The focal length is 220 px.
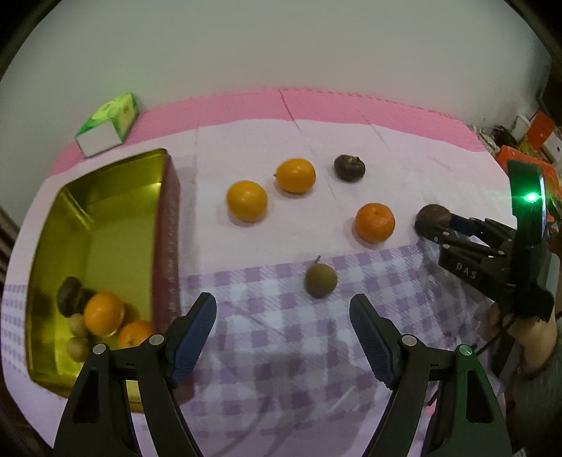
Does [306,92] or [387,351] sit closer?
[387,351]

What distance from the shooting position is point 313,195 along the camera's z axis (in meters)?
0.225

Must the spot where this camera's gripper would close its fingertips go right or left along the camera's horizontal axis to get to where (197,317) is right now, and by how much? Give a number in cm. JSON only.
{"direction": "left", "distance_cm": 3.7}

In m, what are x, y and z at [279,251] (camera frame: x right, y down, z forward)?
(-0.003, 0.012, 0.188)

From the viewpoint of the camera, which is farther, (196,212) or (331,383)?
(196,212)

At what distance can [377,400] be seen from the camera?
12.2 centimetres

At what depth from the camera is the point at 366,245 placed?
19.6 centimetres

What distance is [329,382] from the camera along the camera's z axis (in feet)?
0.432

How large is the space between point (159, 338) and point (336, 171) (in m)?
0.236

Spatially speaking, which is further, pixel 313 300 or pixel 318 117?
pixel 318 117

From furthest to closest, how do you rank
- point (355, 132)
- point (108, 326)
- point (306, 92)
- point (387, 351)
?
1. point (306, 92)
2. point (355, 132)
3. point (108, 326)
4. point (387, 351)

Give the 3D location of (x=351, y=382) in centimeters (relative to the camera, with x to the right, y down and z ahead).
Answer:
(5.3, 10.9, 13.1)

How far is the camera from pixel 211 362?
13.5cm

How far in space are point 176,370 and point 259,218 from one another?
0.525 ft

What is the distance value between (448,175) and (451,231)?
19.8 cm

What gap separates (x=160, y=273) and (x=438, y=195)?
339 mm

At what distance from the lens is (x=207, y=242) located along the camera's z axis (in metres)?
0.188

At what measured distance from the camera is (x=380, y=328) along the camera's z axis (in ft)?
0.255

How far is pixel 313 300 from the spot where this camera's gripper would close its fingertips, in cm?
4.6

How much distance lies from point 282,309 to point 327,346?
46 millimetres

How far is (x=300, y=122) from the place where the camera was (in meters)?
0.307

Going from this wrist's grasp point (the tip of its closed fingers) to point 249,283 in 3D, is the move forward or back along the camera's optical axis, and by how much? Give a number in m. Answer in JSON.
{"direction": "forward", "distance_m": 0.040}

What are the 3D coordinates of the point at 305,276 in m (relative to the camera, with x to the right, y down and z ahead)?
(0.018, 0.030, 0.164)

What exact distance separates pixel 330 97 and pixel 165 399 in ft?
1.627

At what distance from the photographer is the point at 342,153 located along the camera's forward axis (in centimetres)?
27.1

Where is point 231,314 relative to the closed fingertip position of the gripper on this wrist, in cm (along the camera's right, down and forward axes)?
(-3.9, 2.4, 2.6)

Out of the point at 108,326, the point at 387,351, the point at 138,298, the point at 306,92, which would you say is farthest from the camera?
the point at 306,92
